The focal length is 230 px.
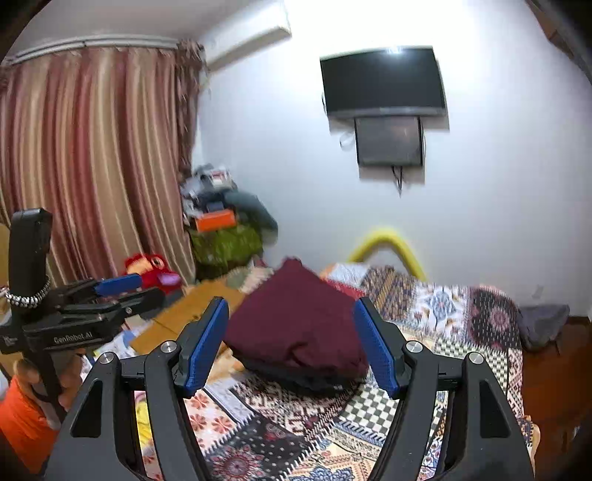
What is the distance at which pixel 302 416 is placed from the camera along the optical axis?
13.00 inches

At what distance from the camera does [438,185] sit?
1.07 metres

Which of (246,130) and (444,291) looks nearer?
(444,291)

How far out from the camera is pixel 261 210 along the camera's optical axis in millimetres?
1655

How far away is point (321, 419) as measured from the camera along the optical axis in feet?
1.05

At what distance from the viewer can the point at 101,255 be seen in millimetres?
1216

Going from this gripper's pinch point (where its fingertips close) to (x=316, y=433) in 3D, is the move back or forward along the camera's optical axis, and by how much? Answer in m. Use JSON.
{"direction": "forward", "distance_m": 0.165}

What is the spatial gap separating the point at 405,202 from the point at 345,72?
87.6 centimetres

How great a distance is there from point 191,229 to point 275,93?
3.996ft

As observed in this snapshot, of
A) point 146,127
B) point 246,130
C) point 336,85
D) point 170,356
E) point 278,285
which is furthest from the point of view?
point 246,130

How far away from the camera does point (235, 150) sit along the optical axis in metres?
1.78

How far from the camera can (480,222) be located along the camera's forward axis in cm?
98.0

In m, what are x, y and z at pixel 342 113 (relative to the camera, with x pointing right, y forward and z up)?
(0.321, 1.180, 0.796)

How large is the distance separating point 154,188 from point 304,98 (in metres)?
1.27

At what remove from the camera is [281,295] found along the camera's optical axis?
18.68 inches

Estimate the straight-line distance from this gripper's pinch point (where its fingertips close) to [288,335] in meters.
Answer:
0.27

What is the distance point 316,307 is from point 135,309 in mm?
310

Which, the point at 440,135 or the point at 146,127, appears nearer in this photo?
the point at 440,135

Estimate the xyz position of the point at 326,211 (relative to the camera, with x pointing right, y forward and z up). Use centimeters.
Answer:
(25.1, 153.5, 23.5)

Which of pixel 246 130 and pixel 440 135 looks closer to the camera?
pixel 440 135

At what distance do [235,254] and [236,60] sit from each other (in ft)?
5.50

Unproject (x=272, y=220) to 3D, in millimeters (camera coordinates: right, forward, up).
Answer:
(-125, 1749, 194)

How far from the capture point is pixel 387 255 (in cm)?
136.7

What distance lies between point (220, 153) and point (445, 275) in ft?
6.62

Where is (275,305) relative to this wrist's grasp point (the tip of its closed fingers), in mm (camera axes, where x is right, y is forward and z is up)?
(-28, 319, -83)

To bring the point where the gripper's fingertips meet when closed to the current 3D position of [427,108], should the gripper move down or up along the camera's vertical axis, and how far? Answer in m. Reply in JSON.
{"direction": "up", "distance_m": 0.778}

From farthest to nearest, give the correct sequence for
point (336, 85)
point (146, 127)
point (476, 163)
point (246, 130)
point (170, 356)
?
point (246, 130) → point (146, 127) → point (336, 85) → point (476, 163) → point (170, 356)
